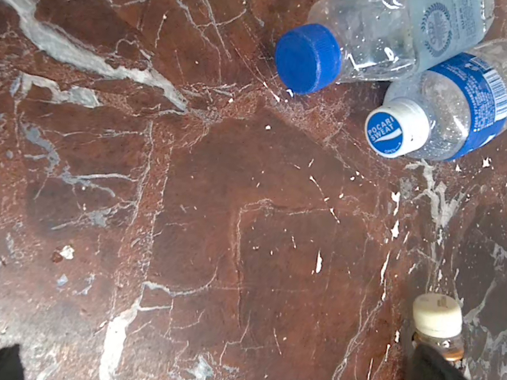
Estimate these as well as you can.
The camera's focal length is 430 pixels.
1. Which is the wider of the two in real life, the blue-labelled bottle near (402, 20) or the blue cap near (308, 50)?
the blue-labelled bottle
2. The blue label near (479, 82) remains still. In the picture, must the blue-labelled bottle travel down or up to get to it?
down
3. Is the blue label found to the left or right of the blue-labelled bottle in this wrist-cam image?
right
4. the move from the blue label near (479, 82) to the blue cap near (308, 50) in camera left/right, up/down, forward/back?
12 centimeters left, then 1 centimeter up, then 5 centimeters back
